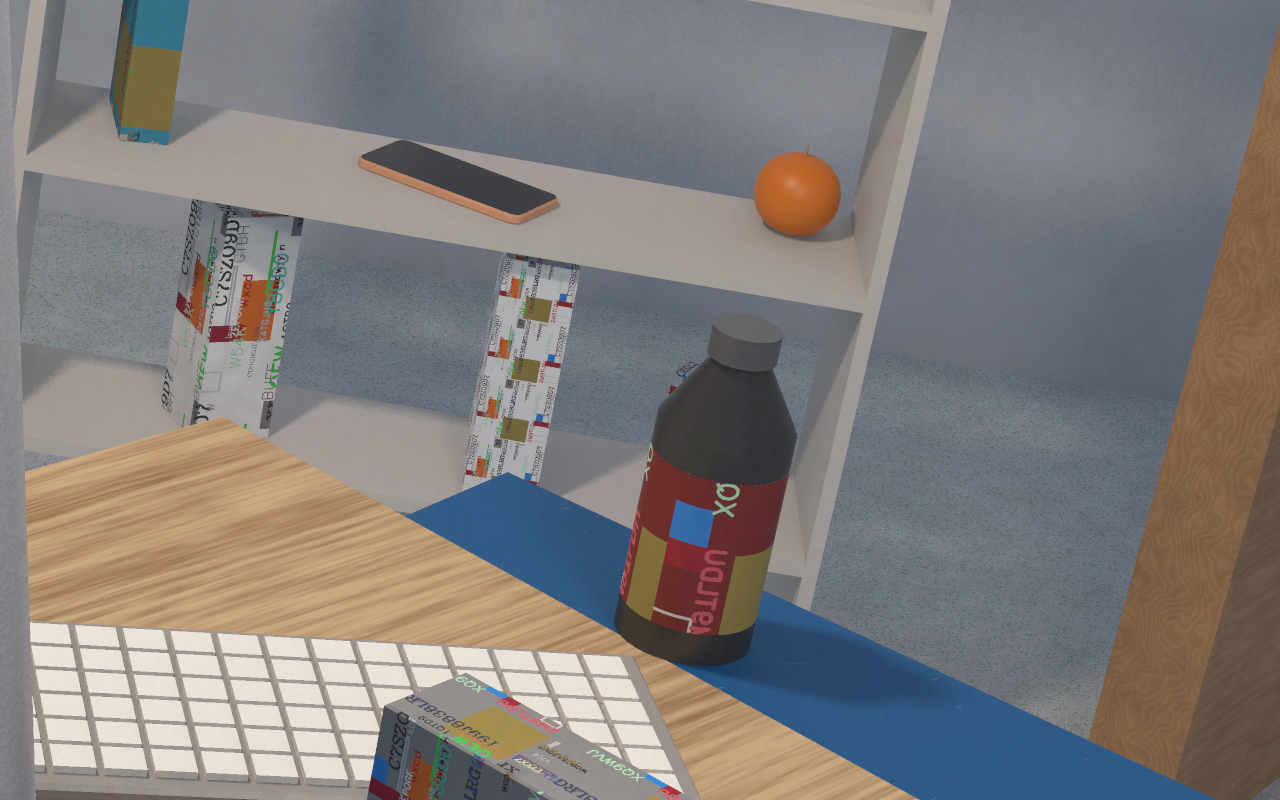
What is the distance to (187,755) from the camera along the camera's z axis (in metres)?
1.419

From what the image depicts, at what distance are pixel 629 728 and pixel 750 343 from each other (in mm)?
171

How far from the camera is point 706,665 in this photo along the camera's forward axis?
1.606m

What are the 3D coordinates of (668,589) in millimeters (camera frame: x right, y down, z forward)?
(12, 80, 1593)

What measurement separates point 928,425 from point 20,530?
314.2cm

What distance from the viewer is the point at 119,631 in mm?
1505

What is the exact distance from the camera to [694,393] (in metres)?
1.575

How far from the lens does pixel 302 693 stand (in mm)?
1481

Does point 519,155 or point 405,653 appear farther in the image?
point 519,155

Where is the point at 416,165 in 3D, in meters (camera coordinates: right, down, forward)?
(-0.179, -0.188, 3.035)

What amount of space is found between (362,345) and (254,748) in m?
2.521

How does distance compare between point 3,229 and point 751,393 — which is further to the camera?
point 751,393

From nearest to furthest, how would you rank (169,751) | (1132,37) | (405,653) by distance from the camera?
(169,751)
(405,653)
(1132,37)

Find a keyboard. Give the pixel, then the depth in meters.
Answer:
(289, 709), 1.467 meters

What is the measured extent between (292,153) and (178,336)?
0.592ft

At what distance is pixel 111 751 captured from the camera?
1.411 meters

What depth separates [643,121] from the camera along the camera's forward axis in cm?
409.2

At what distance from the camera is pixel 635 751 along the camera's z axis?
4.884ft
